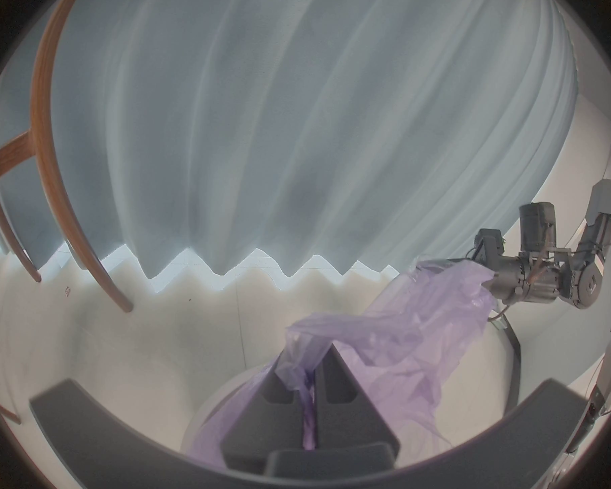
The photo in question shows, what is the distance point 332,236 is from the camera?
566mm

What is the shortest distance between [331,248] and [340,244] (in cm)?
3.6

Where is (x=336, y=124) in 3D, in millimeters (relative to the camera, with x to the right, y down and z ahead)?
(59, -226, 286)

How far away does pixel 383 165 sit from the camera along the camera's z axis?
0.401 m

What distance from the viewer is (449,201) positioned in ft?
1.645

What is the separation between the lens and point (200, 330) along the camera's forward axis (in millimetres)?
333

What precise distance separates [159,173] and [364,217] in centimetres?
49.6

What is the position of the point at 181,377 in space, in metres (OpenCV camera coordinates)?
(-0.248, 0.267, 0.248)

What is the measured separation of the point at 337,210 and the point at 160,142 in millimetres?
342

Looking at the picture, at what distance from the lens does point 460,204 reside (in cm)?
52.5

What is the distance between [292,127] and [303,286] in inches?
17.48

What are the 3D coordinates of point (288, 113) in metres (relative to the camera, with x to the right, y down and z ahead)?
(-0.027, -0.209, 0.238)

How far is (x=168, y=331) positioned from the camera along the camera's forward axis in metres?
0.296

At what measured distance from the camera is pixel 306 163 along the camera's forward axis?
0.344 metres

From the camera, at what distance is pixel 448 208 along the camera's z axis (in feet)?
1.747

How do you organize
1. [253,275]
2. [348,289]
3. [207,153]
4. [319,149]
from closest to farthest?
[207,153] < [319,149] < [253,275] < [348,289]

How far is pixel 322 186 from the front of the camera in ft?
1.156

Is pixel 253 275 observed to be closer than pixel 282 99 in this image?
No

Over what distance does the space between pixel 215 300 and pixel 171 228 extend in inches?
8.06

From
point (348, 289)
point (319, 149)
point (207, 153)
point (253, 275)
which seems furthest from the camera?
point (348, 289)

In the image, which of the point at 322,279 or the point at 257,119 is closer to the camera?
the point at 257,119

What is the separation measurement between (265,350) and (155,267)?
326 mm
